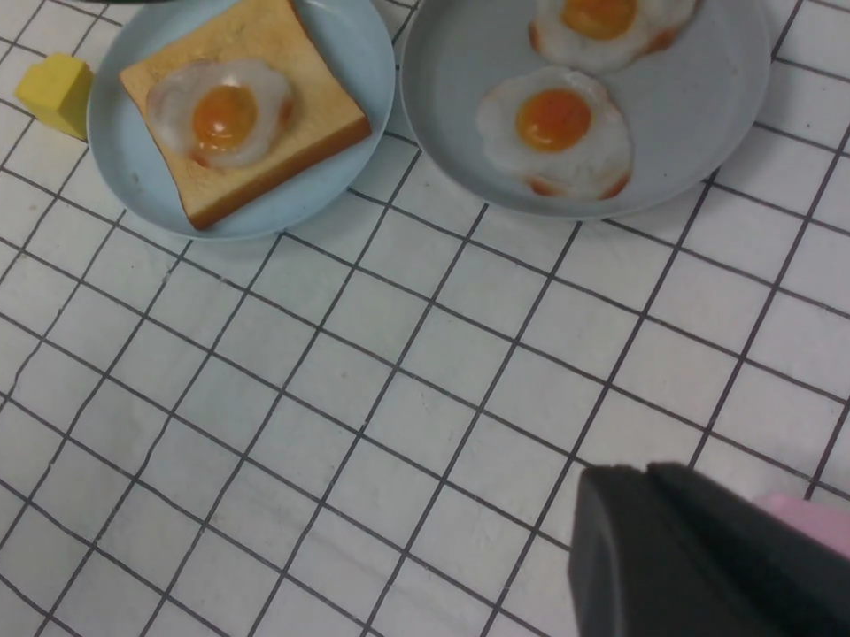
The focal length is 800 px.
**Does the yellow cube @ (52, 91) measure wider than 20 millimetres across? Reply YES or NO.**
YES

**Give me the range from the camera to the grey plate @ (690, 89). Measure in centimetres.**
Approx. 43 centimetres

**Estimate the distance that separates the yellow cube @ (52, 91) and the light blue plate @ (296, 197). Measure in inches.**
Approx. 6 inches

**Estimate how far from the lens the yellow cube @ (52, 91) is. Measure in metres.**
Approx. 0.48 metres

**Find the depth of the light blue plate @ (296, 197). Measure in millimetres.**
Approx. 462 millimetres

